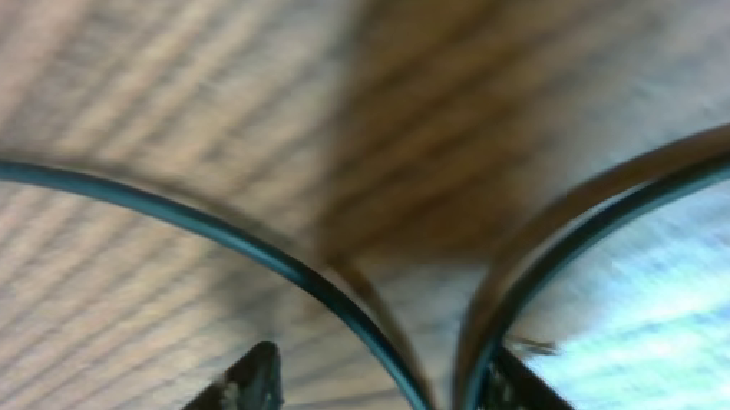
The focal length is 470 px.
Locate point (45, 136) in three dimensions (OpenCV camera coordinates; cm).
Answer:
(-6.4, -1.4, 9.6)

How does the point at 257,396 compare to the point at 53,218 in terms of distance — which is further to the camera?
the point at 53,218

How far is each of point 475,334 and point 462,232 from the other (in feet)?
0.076

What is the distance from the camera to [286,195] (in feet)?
0.291

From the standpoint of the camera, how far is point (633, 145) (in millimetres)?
70

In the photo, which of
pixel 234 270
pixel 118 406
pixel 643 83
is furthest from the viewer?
pixel 118 406

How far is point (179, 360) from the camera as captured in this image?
0.379ft

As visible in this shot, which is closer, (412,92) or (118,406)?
(412,92)

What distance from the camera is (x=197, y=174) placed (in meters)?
0.091

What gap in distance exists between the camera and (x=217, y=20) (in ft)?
0.253

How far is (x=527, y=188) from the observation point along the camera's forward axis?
77mm

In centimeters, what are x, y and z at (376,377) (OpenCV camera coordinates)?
(0.3, 3.8, 10.4)

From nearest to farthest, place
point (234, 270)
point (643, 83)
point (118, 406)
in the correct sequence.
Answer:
point (643, 83), point (234, 270), point (118, 406)

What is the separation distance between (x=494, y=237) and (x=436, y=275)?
0.014 meters

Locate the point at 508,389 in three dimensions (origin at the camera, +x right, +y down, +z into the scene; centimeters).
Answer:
(2.3, 3.0, 7.4)

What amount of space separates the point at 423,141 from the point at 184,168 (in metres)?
0.047

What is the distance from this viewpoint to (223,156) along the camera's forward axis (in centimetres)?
8.8

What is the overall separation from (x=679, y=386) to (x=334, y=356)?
0.229 feet

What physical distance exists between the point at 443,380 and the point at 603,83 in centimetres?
6.7

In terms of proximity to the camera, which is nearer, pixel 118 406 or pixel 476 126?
pixel 476 126

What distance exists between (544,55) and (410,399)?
74mm

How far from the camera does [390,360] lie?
97 mm

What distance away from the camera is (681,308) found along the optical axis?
8.0cm
